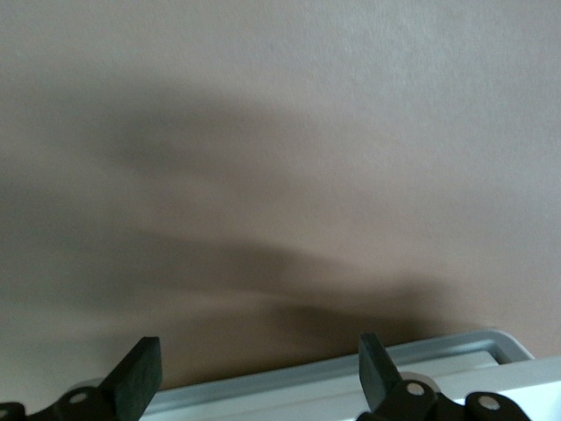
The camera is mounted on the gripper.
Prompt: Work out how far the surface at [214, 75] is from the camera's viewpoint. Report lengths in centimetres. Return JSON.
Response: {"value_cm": 16.4}

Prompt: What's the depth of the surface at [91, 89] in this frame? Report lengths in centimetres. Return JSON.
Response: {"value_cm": 16.6}

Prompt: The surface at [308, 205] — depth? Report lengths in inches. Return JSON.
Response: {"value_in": 7.4}

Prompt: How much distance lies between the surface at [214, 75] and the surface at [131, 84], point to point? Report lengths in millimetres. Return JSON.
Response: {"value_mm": 41}

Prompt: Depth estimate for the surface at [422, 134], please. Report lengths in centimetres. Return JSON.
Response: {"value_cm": 17.4}

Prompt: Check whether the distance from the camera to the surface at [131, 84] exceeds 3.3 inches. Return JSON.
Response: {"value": true}

